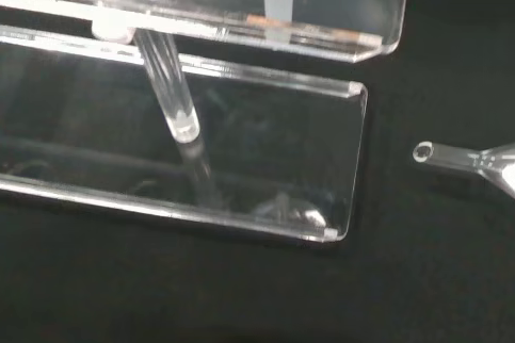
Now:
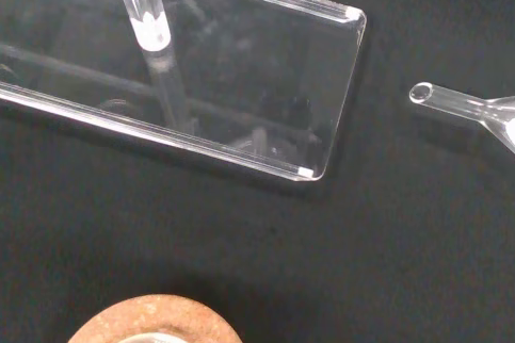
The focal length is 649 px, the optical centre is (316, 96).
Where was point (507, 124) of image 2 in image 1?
[502, 171]
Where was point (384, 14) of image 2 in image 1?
[383, 84]
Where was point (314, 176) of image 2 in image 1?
[338, 235]
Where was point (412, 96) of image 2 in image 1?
[415, 155]
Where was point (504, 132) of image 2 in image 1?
[501, 178]
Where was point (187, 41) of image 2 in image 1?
[213, 129]
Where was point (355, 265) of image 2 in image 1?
[384, 312]
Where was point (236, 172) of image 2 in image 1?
[269, 239]
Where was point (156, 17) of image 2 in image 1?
[188, 114]
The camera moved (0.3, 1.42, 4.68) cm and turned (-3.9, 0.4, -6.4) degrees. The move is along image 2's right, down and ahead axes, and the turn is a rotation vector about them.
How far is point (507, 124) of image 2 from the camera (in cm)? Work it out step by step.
In image 1: (502, 171)
Lens distortion: small
Without the rotation = (502, 171) rotated by (3.9, -0.4, 6.4) degrees = (489, 146)
Disparity in y = 146 - 124 = 22 px
Pixels from centre = 146 - 96 = 50 px
Depth = (focal length * move down - pixels from centre * move ahead) / disparity = (649 * 1.42 - 50 * 4.68) / 22 = (921.58 - 234) / 22 = 687.58 / 22 = 31.3 cm
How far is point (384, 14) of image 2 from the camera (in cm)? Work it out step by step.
In image 1: (383, 84)
Lens distortion: small
Without the rotation = (383, 84) rotated by (3.9, -0.4, 6.4) degrees = (382, 47)
Disparity in y = 47 - 14 = 33 px
Pixels from centre = 47 - 96 = -49 px
Depth = (focal length * move down - pixels from centre * move ahead) / disparity = (649 * 1.42 - (-49) * 4.68) / 33 = (921.58 - (-229.32)) / 33 = 1150.9 / 33 = 34.9 cm
